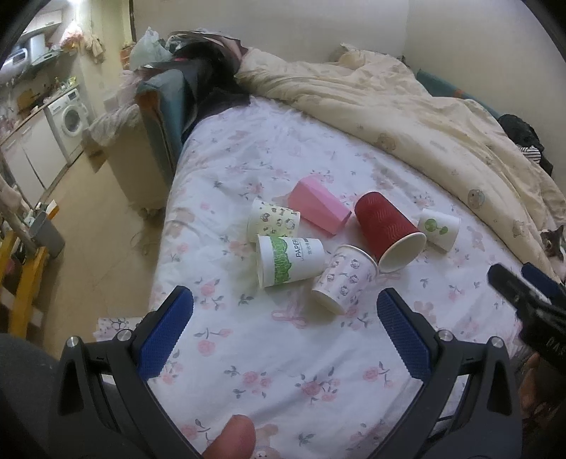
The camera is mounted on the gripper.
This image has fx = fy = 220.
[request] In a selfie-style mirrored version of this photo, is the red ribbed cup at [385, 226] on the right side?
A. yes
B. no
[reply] B
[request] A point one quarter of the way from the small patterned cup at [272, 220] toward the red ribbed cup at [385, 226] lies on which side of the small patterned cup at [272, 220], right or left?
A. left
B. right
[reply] B
